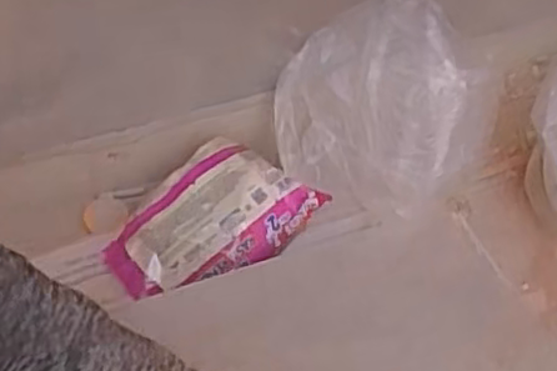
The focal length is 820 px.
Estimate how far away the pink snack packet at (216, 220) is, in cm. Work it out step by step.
Edge pixels: (136, 300), (274, 164)
True size ~ 15.8 cm
Apparent size = sqrt((274 - 136)**2 + (300 - 164)**2) = 194 px
Distance from the camera = focal length * true size / apparent size = 820 * 15.8 / 194 = 66.8 cm
